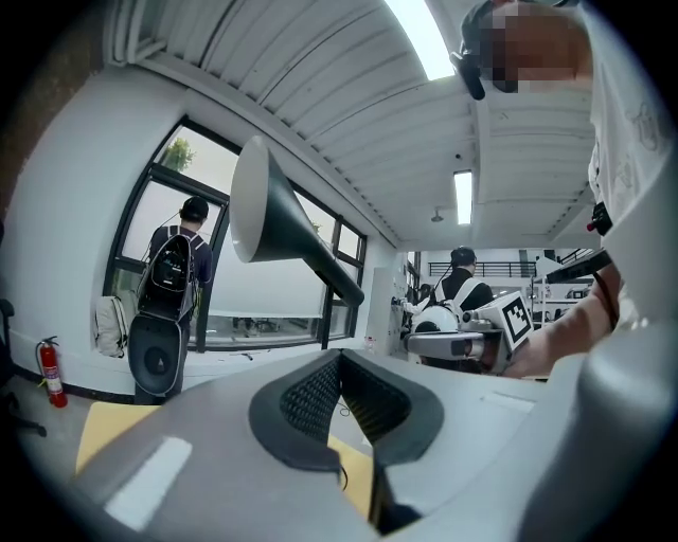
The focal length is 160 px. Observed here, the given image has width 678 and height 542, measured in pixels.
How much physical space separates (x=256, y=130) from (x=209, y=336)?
2.163 meters

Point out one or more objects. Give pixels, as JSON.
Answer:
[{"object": "backpack", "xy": [175, 270]}]

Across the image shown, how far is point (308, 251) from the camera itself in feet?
0.684

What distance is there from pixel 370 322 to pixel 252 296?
2084 mm

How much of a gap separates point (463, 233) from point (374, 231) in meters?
2.052

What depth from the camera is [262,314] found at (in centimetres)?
171.8

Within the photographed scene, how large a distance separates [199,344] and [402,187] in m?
3.190

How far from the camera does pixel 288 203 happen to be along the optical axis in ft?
0.498

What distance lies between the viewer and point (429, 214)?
2691 mm

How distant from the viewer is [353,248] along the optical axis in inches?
127.03

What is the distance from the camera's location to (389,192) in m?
2.366

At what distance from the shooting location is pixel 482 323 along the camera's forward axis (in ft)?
0.559

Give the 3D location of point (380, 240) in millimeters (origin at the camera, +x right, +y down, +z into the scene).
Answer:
(954, -633, 3424)

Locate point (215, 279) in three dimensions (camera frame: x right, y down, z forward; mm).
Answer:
(-1177, 102, 1327)

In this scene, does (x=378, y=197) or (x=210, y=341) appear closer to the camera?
(x=210, y=341)

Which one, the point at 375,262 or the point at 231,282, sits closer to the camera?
the point at 231,282

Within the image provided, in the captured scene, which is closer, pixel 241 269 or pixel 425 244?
pixel 241 269

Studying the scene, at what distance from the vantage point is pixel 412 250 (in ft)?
12.772
